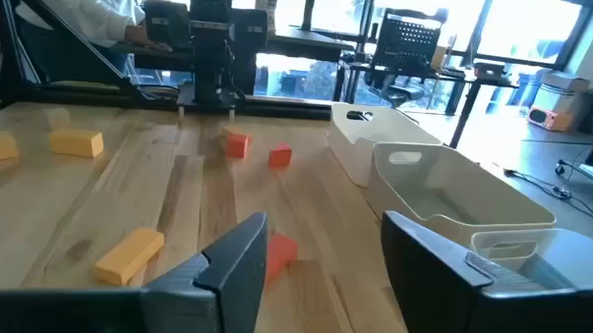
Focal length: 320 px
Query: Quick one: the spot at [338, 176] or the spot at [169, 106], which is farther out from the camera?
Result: The spot at [169, 106] is more distant.
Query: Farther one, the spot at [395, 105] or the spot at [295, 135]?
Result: The spot at [395, 105].
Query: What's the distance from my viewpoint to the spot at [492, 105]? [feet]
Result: Roughly 15.2 ft.
